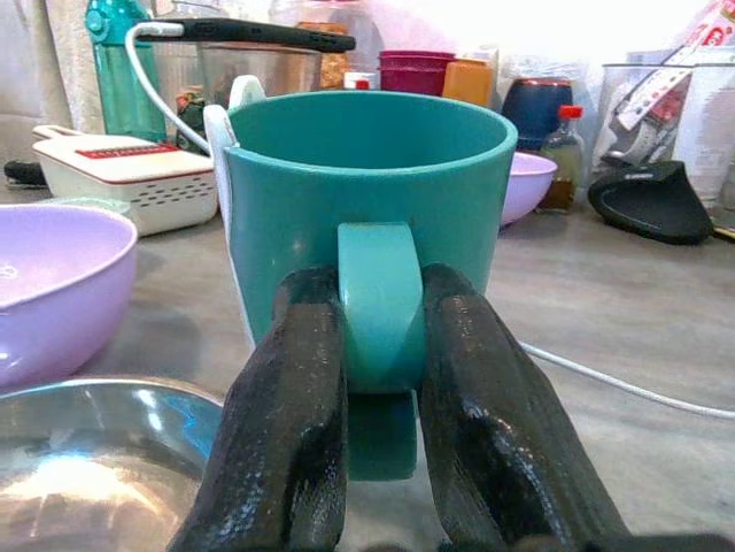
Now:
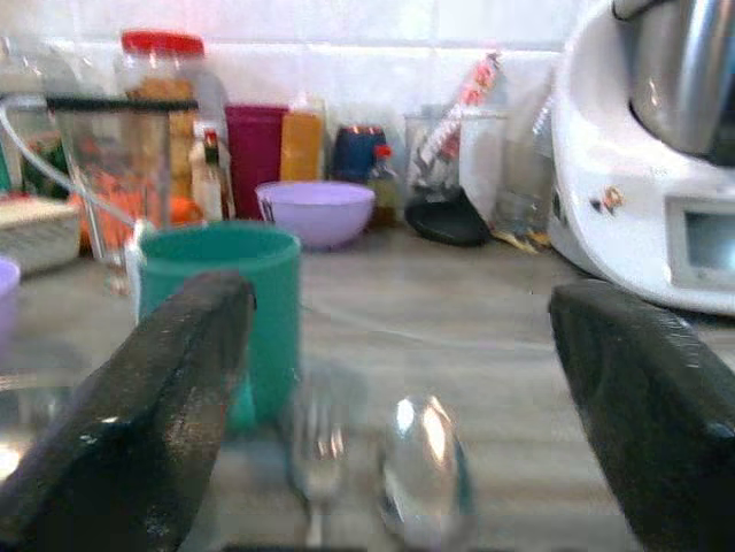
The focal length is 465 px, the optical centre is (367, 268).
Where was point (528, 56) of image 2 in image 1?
out of view
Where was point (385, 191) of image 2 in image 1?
[565, 162]
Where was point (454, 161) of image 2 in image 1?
[670, 126]
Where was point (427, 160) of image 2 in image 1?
[629, 124]
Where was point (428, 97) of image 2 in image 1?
[640, 42]
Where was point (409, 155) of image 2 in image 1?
[603, 118]
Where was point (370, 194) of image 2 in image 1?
[546, 165]
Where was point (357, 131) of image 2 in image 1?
[537, 87]
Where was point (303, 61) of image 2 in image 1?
out of view
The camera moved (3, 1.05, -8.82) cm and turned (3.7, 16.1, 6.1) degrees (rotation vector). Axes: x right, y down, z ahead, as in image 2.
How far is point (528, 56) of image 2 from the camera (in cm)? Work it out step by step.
Same point in image 1: out of view, so can't triangulate
Estimated depth ≈ 62.9 cm
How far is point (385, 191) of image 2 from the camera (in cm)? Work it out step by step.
Same point in image 1: (565, 162)
Lens distortion: small
Without the rotation = (565, 162) rotated by (-3.7, -16.1, -6.1) degrees = (413, 187)
Disparity in x = 413 − 385 = 28 px
Pixels from centre = 413 − 367 = 46 px
Depth = (focal length × move right − pixels from centre × move ahead) ÷ disparity = (465 × 3 − 46 × (-8.82)) ÷ 28 = (1395 − (-405.72)) ÷ 28 = 1800.72 ÷ 28 = 64.3 cm
